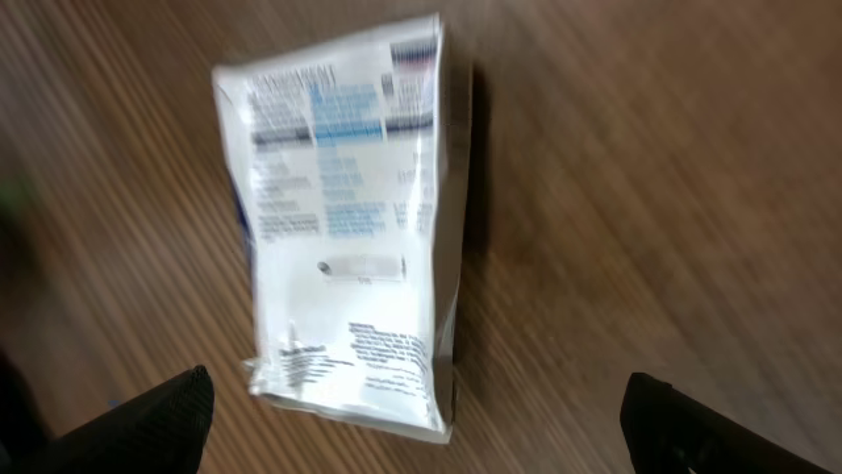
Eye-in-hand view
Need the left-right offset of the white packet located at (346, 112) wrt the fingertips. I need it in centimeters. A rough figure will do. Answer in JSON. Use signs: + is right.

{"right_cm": -2}

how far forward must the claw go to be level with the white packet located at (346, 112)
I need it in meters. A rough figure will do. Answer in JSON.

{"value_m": 0.04}

